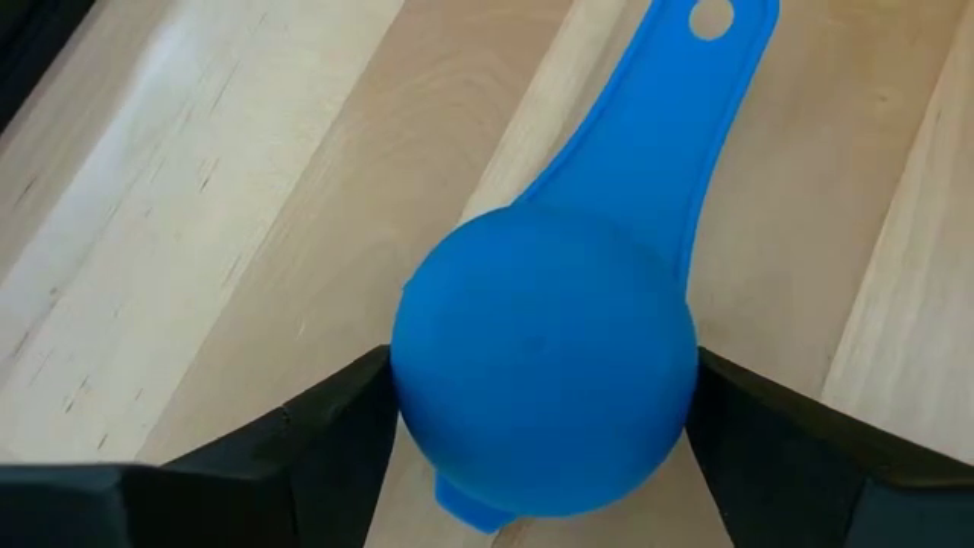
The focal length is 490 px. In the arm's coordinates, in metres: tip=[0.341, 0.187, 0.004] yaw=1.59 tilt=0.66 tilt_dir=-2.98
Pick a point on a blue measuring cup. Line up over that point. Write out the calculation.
Blue measuring cup: at (550, 366)
Spot straight below the gripper: (536, 365)
Error right in the picture ≈ 0.003 m
Error up in the picture ≈ -0.004 m
Picture right, in the arm's axes = (cos(yaw), sin(yaw)) = (cos(1.59), sin(1.59)) = (-0.019, 1.000)
Picture up, in the arm's axes = (-sin(yaw), cos(yaw)) = (-1.000, -0.019)
Move = error right × picture right + error up × picture up = 0.003 × (-0.019, 1.000) + (-0.004) × (-1.000, -0.019) = (0.004, 0.003) m
Goal = tip + move = (0.341, 0.187) + (0.004, 0.003) = (0.345, 0.190) m
Distance to move = √(0.004² + 0.003²) = 0.005 m
Lined up before moving (within 0.02 m)? 0.005 < 0.02, so yes
